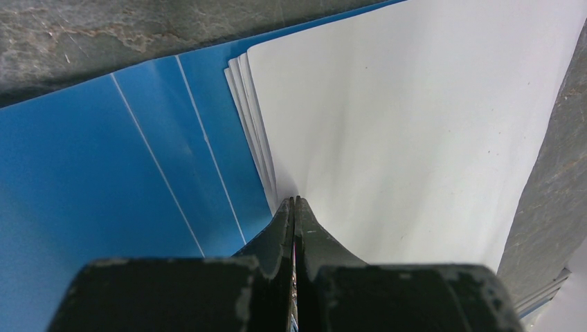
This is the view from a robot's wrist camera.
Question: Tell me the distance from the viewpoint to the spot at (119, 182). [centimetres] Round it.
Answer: 11cm.

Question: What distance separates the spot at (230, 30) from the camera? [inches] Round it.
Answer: 4in.

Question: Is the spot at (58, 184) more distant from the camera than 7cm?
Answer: Yes.

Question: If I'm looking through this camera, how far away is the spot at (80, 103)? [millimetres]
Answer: 90mm.

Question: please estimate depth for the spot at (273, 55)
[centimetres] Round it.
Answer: 11cm.

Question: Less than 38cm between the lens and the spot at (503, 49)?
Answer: Yes.

